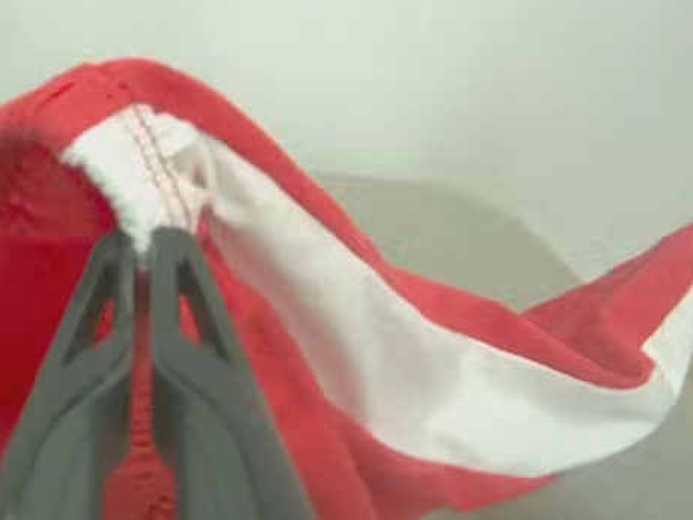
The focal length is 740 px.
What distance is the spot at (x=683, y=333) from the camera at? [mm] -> ~270mm
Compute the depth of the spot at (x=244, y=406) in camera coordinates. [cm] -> ~7.7cm
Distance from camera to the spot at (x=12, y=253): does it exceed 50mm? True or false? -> True
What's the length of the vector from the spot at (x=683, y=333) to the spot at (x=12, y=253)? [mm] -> ~221mm
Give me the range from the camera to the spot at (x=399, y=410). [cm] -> ~19.0cm
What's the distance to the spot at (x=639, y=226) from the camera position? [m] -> ~1.271m
